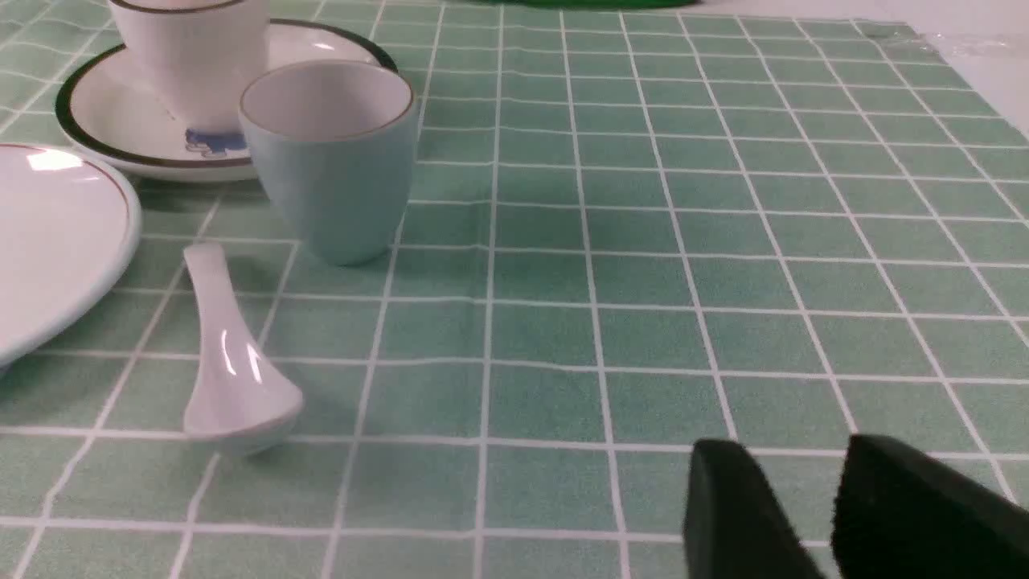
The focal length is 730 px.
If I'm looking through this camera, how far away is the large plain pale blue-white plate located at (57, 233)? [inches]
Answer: 13.4 in, roughly.
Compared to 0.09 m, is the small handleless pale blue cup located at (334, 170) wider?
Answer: no
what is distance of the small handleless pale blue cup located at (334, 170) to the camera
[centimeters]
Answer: Around 29.9 cm.
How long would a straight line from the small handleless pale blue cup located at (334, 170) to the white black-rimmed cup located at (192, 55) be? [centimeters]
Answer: 13.7 cm
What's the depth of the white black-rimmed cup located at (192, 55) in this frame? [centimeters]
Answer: About 37.2 cm from the camera.
